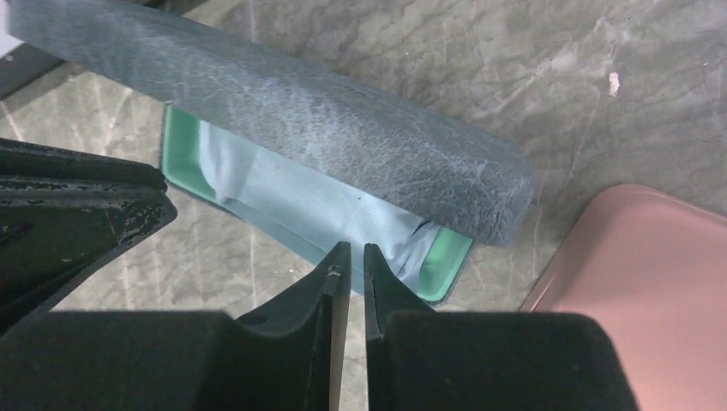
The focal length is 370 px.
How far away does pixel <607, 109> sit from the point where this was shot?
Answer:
14.1cm
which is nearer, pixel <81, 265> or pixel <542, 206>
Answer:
pixel <81, 265>
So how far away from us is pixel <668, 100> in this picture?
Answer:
13.4cm
